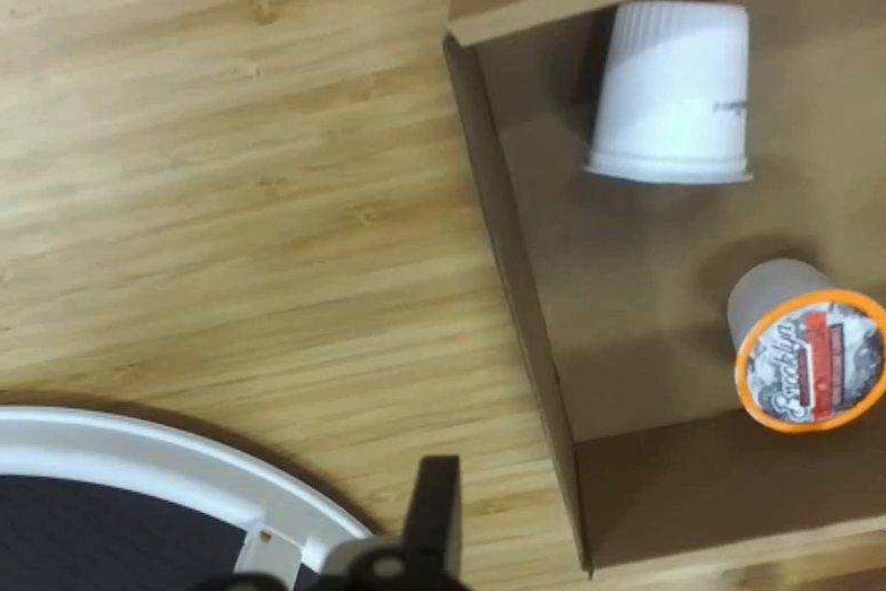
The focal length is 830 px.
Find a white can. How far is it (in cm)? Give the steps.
Position in the image: (672, 93)
Endpoints: (599, 92), (747, 92)
Size in pixels = 747 - 599 = 148 px
Physical size ~ 3.9 cm
Distance from the camera = focal length * physical size / size in pixels = 830 * 3.9 / 148 = 21.9 cm
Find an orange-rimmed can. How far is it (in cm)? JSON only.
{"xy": [814, 361], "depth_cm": 25.7}
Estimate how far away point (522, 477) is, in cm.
33.7
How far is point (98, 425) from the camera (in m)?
0.30
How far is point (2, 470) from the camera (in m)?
0.28
